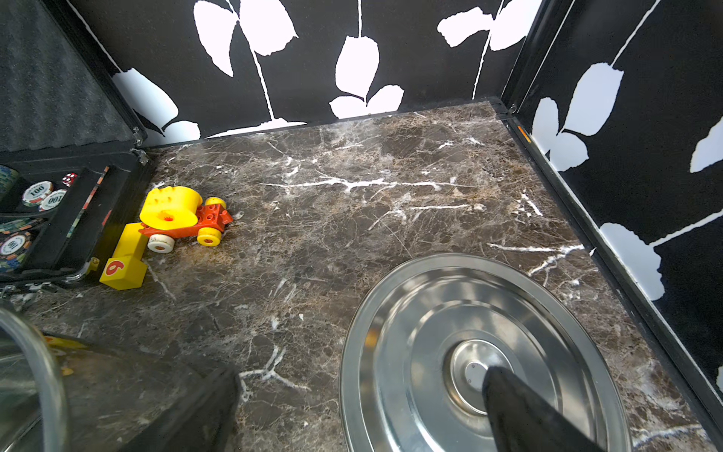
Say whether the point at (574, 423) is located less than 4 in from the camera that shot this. no
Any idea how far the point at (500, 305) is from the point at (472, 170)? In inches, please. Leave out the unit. 7.9
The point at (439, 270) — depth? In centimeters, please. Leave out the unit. 31.0
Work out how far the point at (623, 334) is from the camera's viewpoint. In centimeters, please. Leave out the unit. 26.8
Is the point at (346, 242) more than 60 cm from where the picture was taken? no
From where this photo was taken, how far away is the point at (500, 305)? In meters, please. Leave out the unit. 0.282
